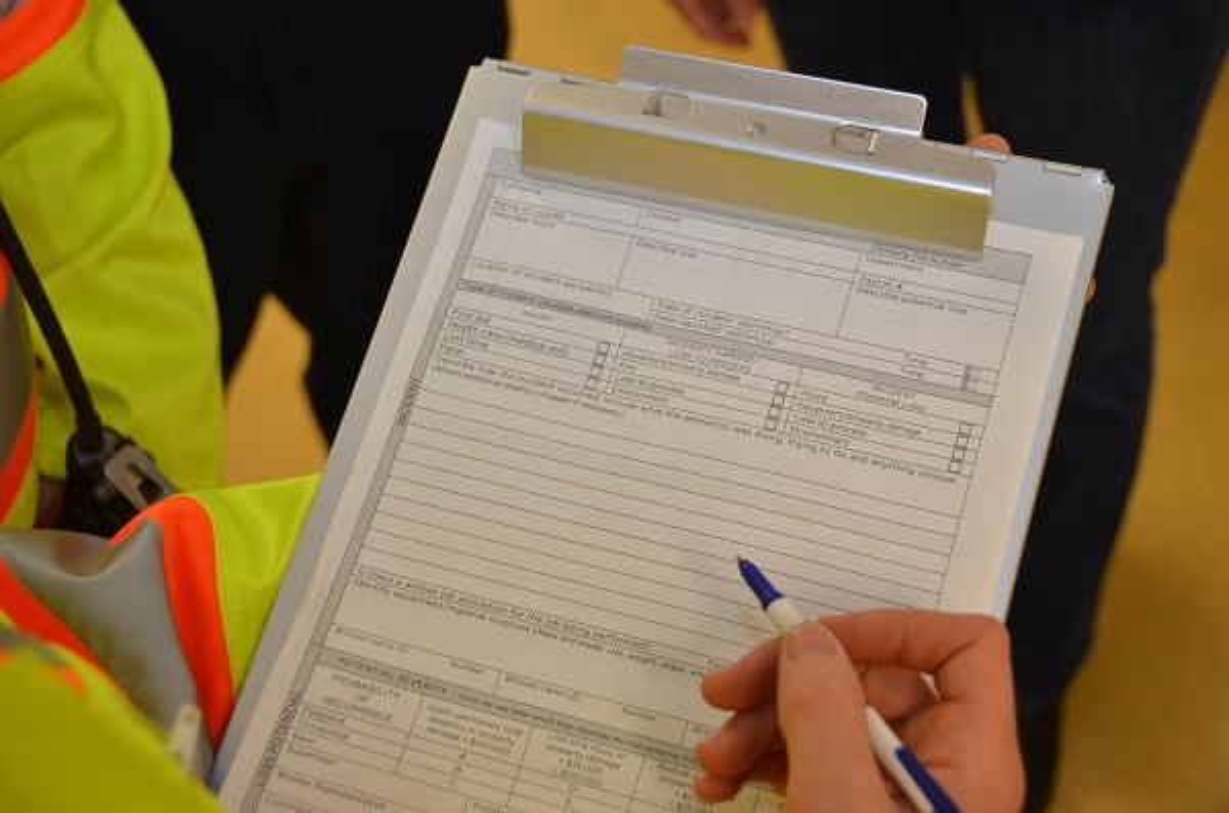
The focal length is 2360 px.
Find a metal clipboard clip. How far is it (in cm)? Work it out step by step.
Position in the image: (760, 150)
Opposite edges: (527, 105), (990, 191)
Apparent span = √((990 - 527)² + (191 - 105)²) = 471 px
Actual span ≈ 16.3 cm
Distance from the camera = focal length × actual span / apparent span = 2360 × 16.3 / 471 = 81.7 cm
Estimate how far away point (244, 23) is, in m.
1.057
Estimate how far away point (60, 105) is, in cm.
87.2
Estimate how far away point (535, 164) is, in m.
0.837
